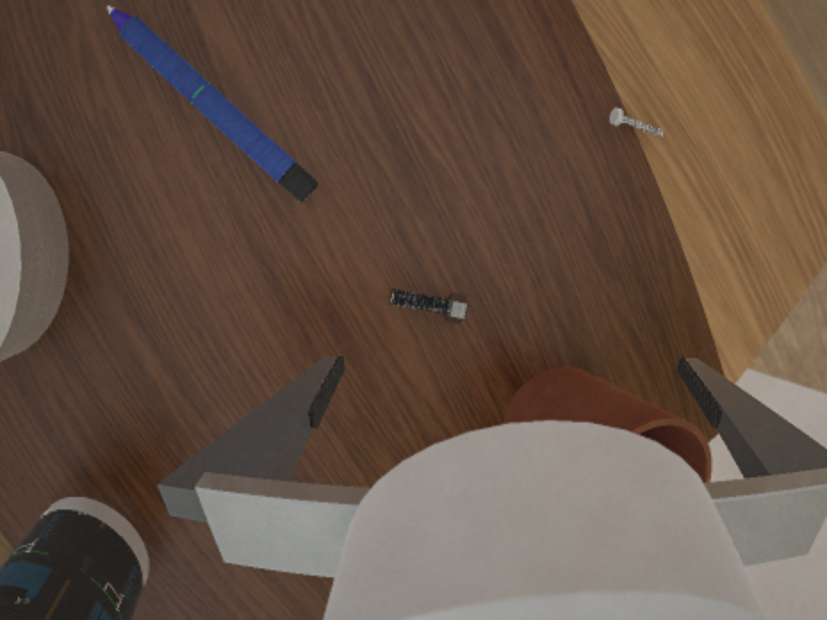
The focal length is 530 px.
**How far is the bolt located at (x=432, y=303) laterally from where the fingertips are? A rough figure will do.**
Left 3 centimeters

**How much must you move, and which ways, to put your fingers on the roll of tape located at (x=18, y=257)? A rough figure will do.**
Left 19 centimeters, up 4 centimeters, forward 0 centimeters

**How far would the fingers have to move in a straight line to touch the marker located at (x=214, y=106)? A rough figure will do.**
17 centimeters

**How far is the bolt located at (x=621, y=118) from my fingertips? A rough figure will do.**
17 centimeters

